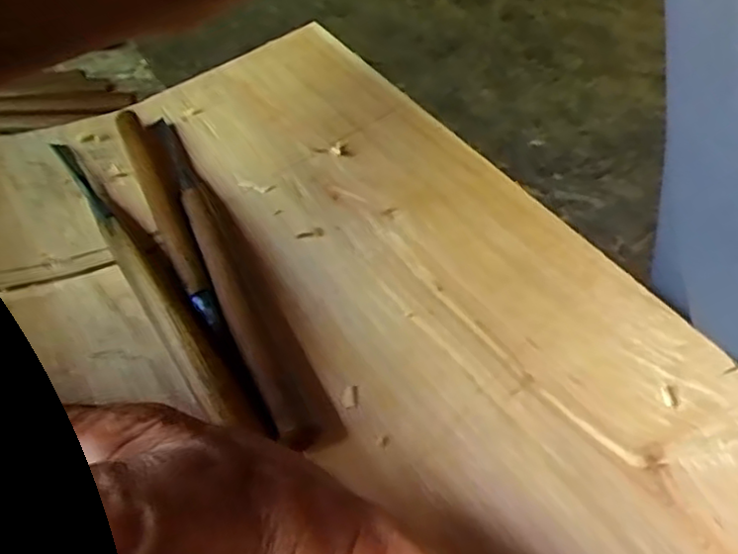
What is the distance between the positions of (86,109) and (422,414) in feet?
1.142

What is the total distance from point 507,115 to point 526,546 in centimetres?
137.3

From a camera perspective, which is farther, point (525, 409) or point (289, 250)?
point (289, 250)

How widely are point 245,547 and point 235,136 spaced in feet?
0.981

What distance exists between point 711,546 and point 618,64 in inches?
68.80

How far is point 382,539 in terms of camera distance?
0.633ft

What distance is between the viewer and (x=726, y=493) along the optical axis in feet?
0.837

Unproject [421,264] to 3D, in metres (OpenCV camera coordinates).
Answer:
(0.026, -0.006, 0.342)

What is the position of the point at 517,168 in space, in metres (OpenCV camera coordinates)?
(0.296, -0.215, 1.372)

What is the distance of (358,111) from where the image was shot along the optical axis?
427mm

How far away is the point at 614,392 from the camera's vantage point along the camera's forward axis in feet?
0.939

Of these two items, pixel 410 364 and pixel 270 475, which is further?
pixel 410 364

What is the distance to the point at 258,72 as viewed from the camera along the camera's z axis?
1.543ft

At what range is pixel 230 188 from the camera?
15.54 inches

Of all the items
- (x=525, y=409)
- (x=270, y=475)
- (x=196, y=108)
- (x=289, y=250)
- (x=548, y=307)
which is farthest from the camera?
(x=196, y=108)

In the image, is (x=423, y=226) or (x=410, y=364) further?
(x=423, y=226)

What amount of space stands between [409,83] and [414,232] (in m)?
1.293

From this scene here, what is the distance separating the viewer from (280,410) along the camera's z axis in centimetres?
26.8

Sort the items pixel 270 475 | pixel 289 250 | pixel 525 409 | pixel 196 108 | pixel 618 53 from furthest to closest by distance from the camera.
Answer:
pixel 618 53, pixel 196 108, pixel 289 250, pixel 525 409, pixel 270 475

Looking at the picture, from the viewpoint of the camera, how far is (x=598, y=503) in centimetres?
25.8

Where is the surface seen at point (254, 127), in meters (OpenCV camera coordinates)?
(-0.071, -0.093, 0.430)

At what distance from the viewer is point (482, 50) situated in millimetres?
1755

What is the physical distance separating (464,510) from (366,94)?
0.271 metres
